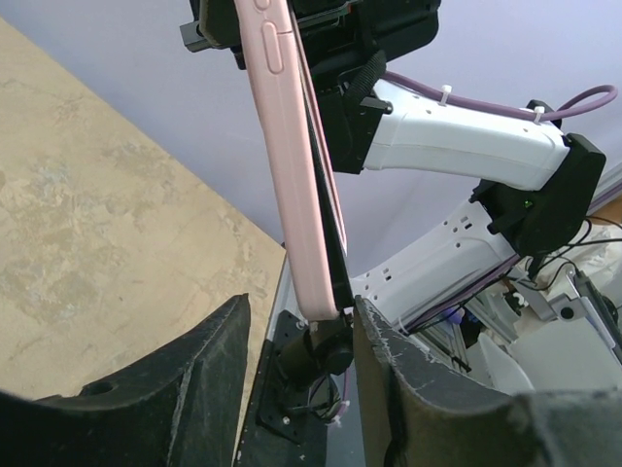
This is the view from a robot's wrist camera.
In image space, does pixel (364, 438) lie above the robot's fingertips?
No.

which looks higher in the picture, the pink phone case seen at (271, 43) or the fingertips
The pink phone case seen at (271, 43).

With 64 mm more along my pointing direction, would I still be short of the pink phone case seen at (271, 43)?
No.

